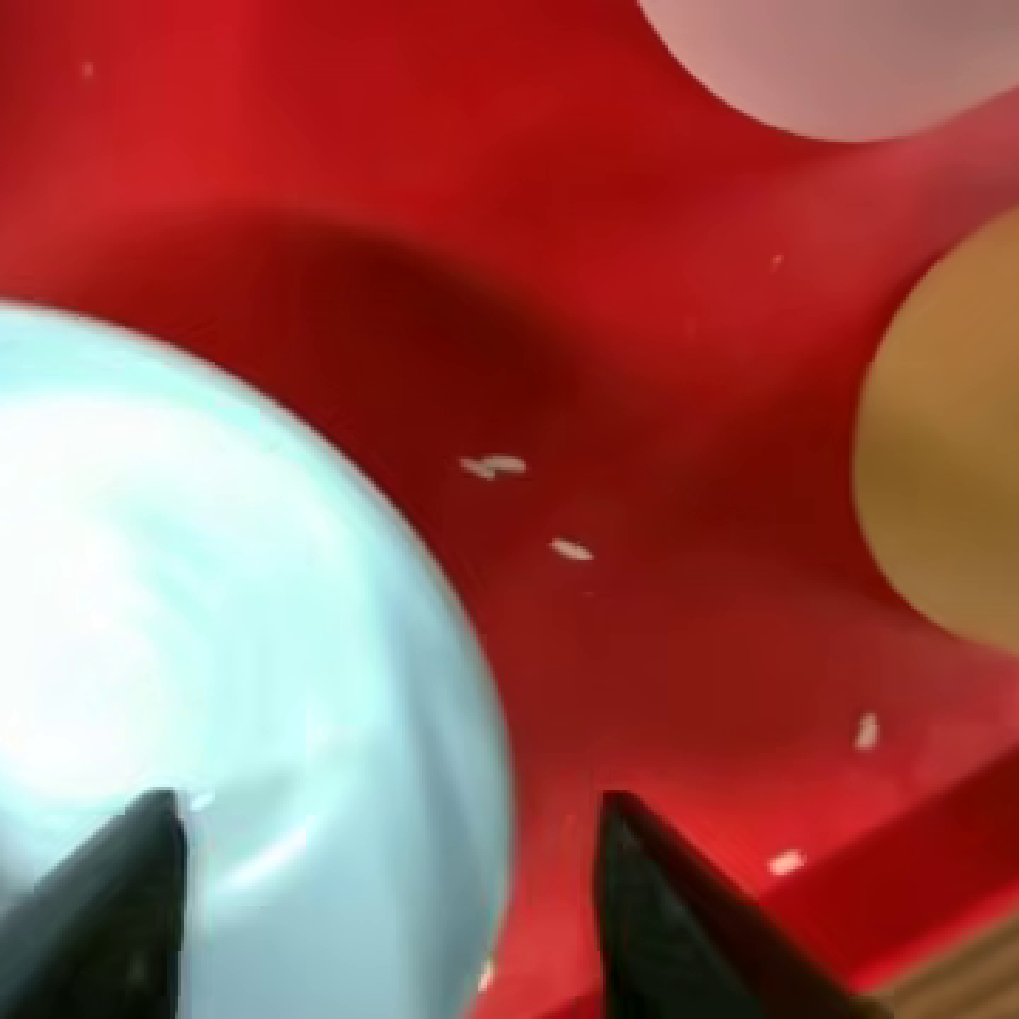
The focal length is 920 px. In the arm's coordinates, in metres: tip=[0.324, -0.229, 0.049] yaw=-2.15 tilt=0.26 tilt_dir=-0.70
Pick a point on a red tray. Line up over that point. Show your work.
Red tray: pixel (417, 199)
Where the gripper would land: (384, 736)
Offset right in the image ≈ 0.004 m
Offset up in the image ≈ 0.070 m
Image right, in the arm's axes = (cos(yaw), sin(yaw)) = (cos(-2.15), sin(-2.15)) = (-0.547, -0.837)
Image up, in the arm's axes = (-sin(yaw), cos(yaw)) = (0.837, -0.547)
Move = offset right × image right + offset up × image up = 0.004 × (-0.547, -0.837) + 0.070 × (0.837, -0.547) = (0.056, -0.042) m
Target = tip + move = (0.324, -0.229) + (0.056, -0.042) = (0.380, -0.271) m
Length of the move = √(0.056² + (-0.042)²) = 0.070 m
Lined up before moving (within 0.02 m)? 0.070 ≥ 0.02, so no
